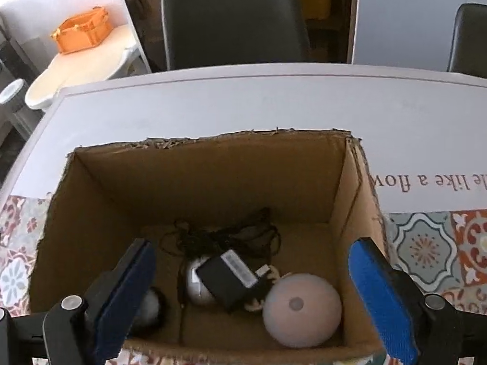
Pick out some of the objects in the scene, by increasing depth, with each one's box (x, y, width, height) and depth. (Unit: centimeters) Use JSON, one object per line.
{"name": "pale pink ball", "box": [263, 274, 79, 74], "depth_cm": 22.7}
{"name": "black power adapter", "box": [196, 250, 75, 62], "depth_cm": 24.8}
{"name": "brown cardboard box", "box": [29, 131, 356, 234], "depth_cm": 25.2}
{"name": "orange plastic basket", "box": [51, 7, 62, 47], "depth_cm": 114.9}

